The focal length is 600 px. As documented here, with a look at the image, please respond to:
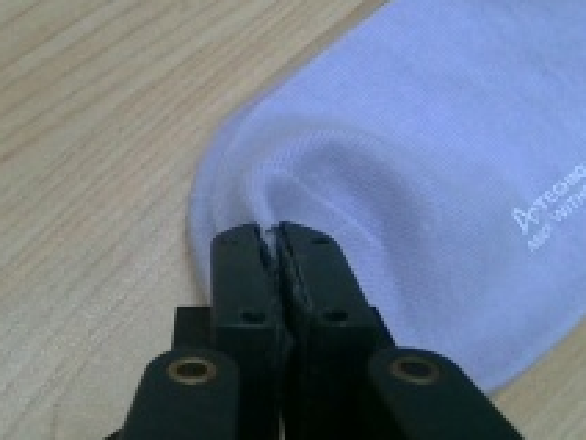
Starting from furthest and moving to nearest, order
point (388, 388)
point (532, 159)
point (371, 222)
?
point (532, 159), point (371, 222), point (388, 388)

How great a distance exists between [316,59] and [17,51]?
0.236ft

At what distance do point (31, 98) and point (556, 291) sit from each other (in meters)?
0.122

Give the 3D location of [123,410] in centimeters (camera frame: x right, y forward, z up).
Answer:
(-3.4, 11.6, -3.8)

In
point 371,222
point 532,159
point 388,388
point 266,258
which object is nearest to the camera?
point 388,388

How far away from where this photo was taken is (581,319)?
0.447 feet

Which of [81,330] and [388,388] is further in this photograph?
[81,330]

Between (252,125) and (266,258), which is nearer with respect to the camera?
(266,258)

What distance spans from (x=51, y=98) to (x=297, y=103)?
0.057 metres

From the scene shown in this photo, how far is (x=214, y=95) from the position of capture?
14.6 cm

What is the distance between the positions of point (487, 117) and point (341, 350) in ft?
0.297

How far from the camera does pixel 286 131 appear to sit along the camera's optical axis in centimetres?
12.8

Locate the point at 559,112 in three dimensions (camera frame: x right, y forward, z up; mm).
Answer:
(63, 155, 26)

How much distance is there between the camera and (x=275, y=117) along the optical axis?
0.432 feet

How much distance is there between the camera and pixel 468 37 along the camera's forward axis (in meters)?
0.160

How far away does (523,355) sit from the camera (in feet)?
0.399

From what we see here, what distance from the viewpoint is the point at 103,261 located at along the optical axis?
125mm

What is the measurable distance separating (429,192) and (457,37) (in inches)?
2.12

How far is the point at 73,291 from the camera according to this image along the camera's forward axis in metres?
0.121

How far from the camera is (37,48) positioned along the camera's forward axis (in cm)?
14.0

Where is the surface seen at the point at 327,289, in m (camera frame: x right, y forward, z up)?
(0.005, 0.086, -0.010)

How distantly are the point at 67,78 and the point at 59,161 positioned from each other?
22 mm
